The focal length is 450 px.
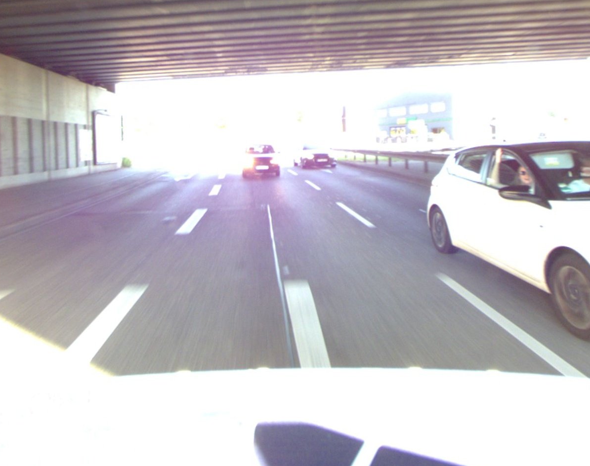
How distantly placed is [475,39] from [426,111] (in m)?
51.6

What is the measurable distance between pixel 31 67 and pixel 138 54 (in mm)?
3865

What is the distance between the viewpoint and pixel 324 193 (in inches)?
543

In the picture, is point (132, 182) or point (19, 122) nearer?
point (19, 122)

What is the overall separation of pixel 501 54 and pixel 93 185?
1794 centimetres

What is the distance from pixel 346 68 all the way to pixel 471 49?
612cm

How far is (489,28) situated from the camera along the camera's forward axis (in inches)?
559

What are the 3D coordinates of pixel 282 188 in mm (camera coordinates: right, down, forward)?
(-423, -1534, 15258)

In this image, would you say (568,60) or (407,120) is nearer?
(568,60)

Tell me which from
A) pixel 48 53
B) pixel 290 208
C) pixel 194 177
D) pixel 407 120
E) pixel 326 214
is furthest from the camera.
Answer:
pixel 407 120

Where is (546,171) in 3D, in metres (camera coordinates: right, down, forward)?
(2.66, -0.68, 4.95)

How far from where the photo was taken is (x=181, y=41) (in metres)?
14.1

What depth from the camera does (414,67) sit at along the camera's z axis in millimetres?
21677

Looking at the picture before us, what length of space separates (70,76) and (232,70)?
25.5 ft

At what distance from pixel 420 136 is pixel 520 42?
46357mm

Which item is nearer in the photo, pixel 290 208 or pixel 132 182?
pixel 290 208

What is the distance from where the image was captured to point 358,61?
64.2 ft

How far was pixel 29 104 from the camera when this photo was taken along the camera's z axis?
15275 millimetres

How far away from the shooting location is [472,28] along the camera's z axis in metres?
14.2

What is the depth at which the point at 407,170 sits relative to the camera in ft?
60.1

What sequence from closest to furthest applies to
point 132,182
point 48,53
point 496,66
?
1. point 48,53
2. point 132,182
3. point 496,66

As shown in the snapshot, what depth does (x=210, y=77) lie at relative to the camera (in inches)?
901

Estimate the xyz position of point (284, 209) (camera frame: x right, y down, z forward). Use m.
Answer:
(-0.28, -0.63, 11.18)
